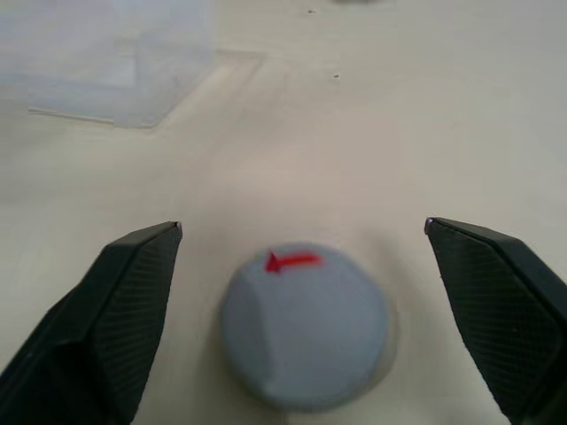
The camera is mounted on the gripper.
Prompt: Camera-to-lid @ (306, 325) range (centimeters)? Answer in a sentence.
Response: The camera sees the lid @ (306, 325) at a depth of 9.9 cm.

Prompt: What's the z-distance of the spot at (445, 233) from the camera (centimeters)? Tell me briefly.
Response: The spot at (445, 233) is at a depth of 9.2 cm.

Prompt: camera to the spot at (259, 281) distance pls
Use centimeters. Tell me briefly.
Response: The spot at (259, 281) is at a depth of 11.1 cm.

